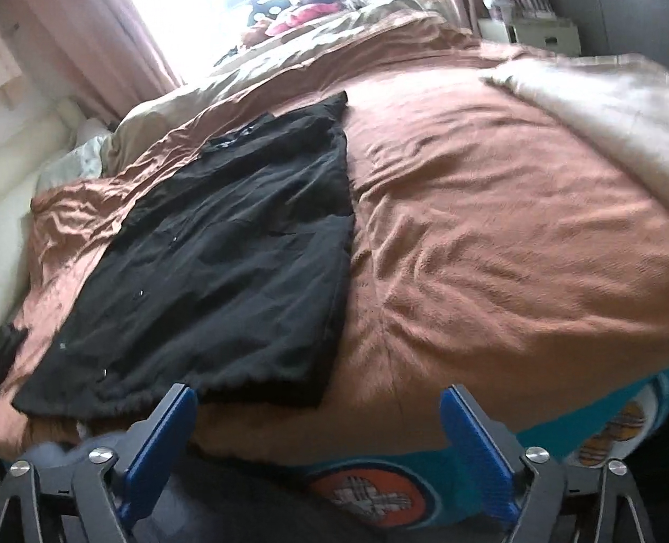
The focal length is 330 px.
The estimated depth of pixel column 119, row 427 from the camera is 215 mm.
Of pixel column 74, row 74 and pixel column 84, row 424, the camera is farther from pixel column 74, row 74.
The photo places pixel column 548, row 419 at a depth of 174 mm.
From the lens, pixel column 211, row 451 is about 228 mm away.
